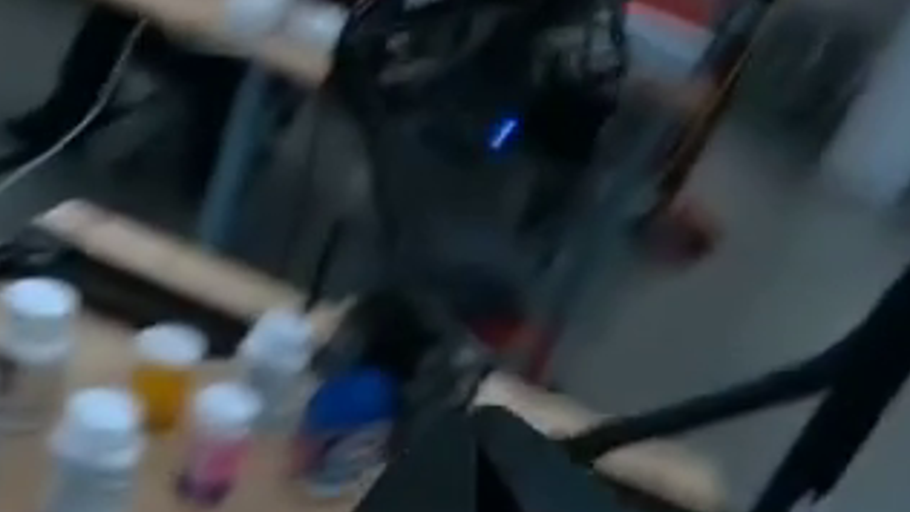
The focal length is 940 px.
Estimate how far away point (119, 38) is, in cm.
304.2
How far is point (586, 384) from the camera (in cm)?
298.6
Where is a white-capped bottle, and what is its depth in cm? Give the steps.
Location: (93, 444)
Edge pixels: (52, 462), (135, 465)
Size in the image = √((135 - 52)² + (465 - 462)²) = 83 px
Physical size ≈ 5.0 cm
Distance from the camera = focal length · physical size / size in the image = 940 · 5.0 / 83 = 56.6 cm
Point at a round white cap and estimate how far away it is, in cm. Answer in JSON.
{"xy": [228, 407], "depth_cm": 60.6}
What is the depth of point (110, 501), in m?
0.555
